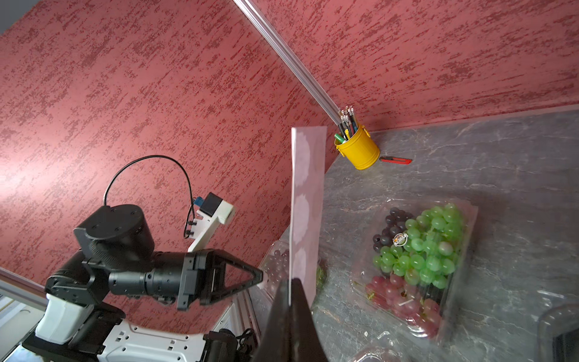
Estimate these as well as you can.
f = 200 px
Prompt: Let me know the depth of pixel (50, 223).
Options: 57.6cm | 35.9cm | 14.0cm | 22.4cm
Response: 57.6cm

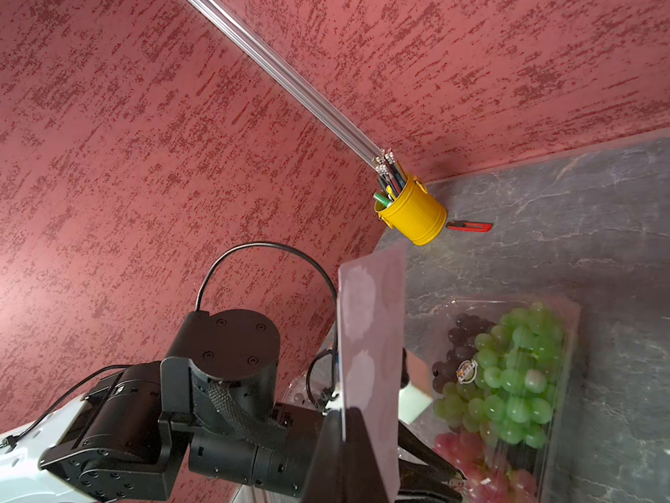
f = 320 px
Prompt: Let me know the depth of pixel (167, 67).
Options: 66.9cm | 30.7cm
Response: 66.9cm

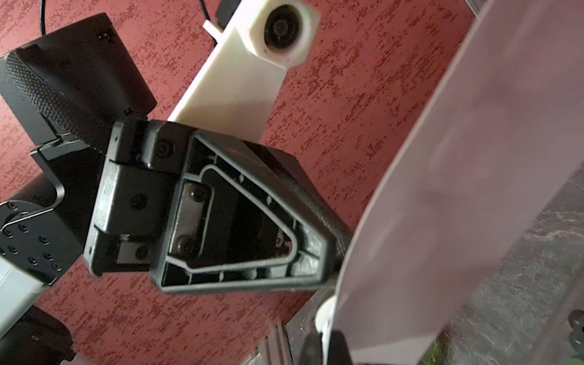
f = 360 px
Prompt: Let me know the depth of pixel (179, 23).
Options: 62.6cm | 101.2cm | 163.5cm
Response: 62.6cm

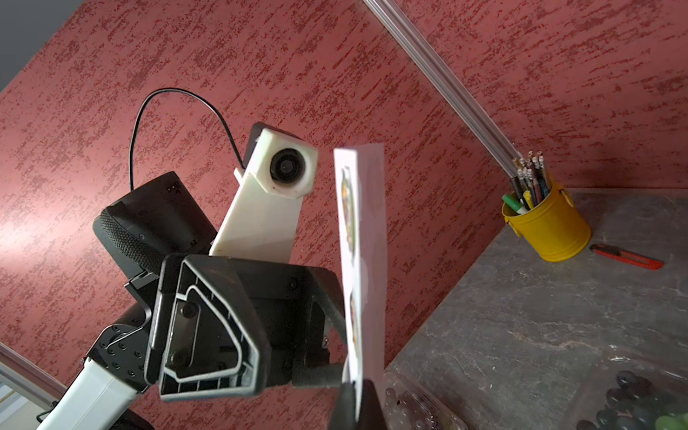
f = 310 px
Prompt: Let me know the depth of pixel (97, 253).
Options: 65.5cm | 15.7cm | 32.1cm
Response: 65.5cm

